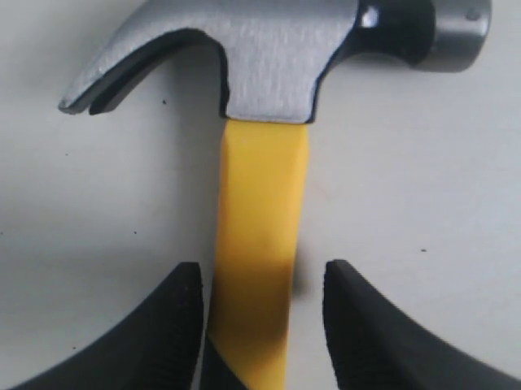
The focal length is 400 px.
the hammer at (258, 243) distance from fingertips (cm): 2.0
